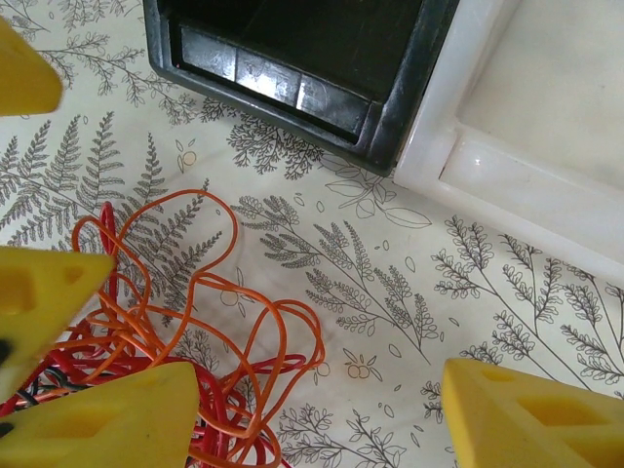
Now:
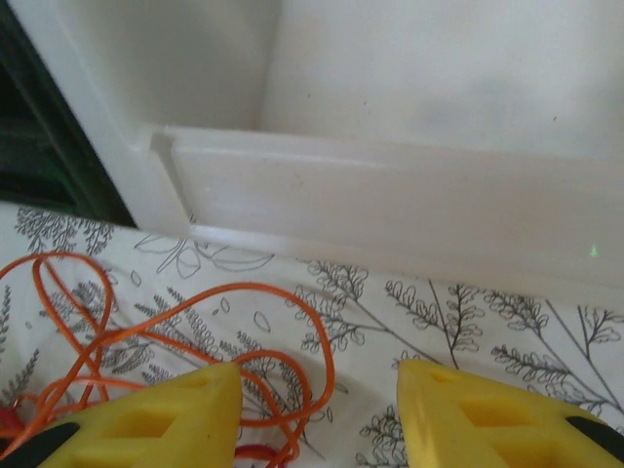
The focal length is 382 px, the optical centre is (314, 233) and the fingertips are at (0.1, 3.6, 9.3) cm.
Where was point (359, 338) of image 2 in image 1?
[476, 294]
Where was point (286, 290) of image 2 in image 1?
[433, 248]
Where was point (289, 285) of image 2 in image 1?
[436, 246]
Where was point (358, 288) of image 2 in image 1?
[484, 262]
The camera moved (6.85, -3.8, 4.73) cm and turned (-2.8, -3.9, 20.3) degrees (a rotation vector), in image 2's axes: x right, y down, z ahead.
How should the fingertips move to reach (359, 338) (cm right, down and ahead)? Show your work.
In image 1: (476, 294)
Lens distortion: small
Without the rotation = (476, 294) rotated by (2.8, 3.9, -20.3) degrees = (515, 211)
Parallax in x = 515 − 359 = 156 px
Pixels from centre = 515 − 314 = 201 px
Depth = (focal length × move right − pixels from centre × move ahead) ÷ parallax = (382 × 6.85 − 201 × 4.73) ÷ 156 = (2616.7 − 950.73) ÷ 156 = 1665.97 ÷ 156 = 10.7 cm
Right of the camera = (x − centre x) × depth ÷ focal length = (359 − 314) × 10.7 ÷ 382 = 1.3 cm
Down from the camera = (y − centre y) × depth ÷ focal length = (338 − 233) × 10.7 ÷ 382 = 2.9 cm
Offset = (right, down, depth) − fingertips = (1.3, 2.9, 10.7) − (0.1, 3.6, 9.3) = (1.2, -0.7, 1.4) cm
Is that point where the fingertips would close? maybe
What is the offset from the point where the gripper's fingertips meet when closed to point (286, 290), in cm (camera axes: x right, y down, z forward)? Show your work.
In image 1: (433, 248)
Lens distortion: small
Without the rotation = (433, 248) rotated by (2.8, 3.9, -20.3) degrees = (456, 182)
Parallax in x = 456 − 286 = 170 px
Pixels from centre = 456 − 314 = 142 px
Depth = (focal length × move right − pixels from centre × move ahead) ÷ parallax = (382 × 6.85 − 142 × 4.73) ÷ 170 = (2616.7 − 671.66) ÷ 170 = 1945.04 ÷ 170 = 11.4 cm
Right of the camera = (x − centre x) × depth ÷ focal length = (286 − 314) × 11.4 ÷ 382 = -0.8 cm
Down from the camera = (y − centre y) × depth ÷ focal length = (290 − 233) × 11.4 ÷ 382 = 1.7 cm
Offset = (right, down, depth) − fingertips = (-0.8, 1.7, 11.4) − (0.1, 3.6, 9.3) = (-0.9, -1.9, 2.1) cm
Is that point where the fingertips would close? no
